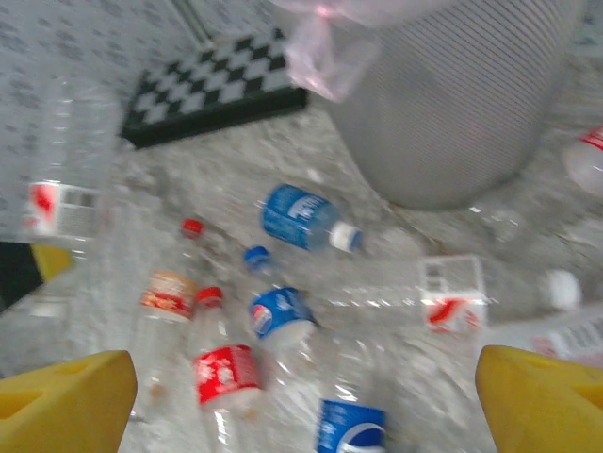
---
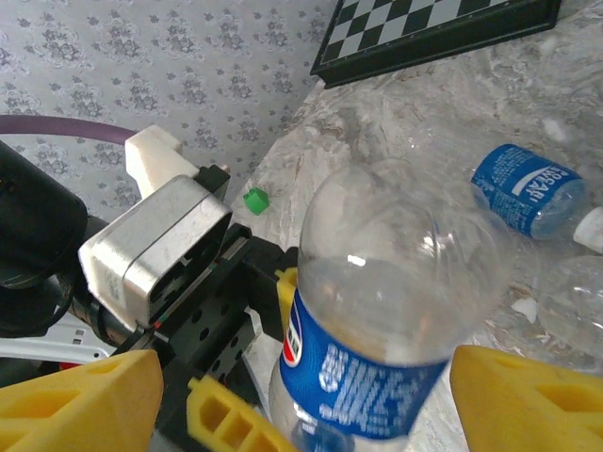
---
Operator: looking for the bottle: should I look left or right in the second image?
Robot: Right.
